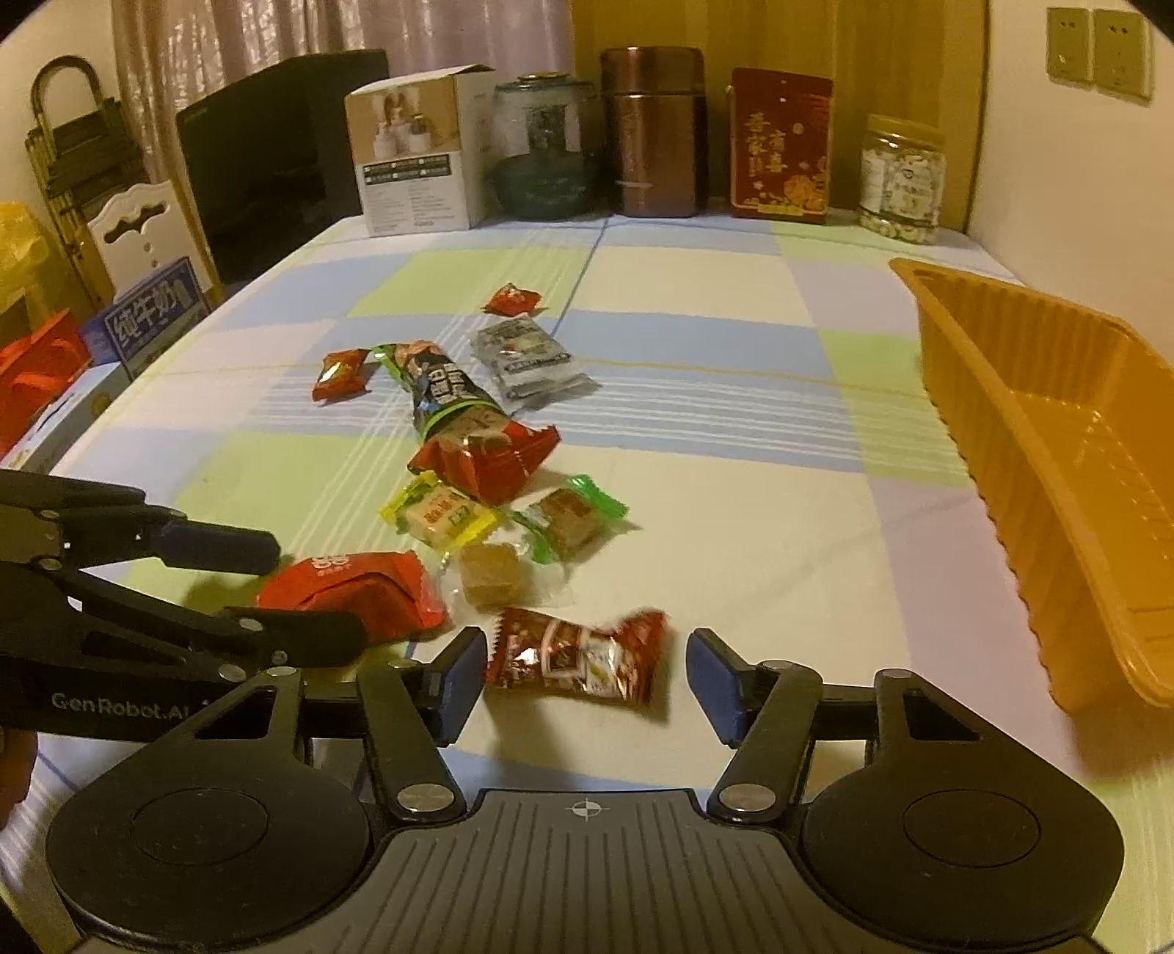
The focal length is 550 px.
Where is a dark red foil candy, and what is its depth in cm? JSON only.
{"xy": [580, 654], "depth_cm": 15.8}
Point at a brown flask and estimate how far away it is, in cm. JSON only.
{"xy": [654, 133], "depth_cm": 45.6}
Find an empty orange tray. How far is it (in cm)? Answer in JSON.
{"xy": [976, 412], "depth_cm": 19.0}
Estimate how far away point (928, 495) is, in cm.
21.1
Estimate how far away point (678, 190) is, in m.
0.497
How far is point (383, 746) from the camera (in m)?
0.067
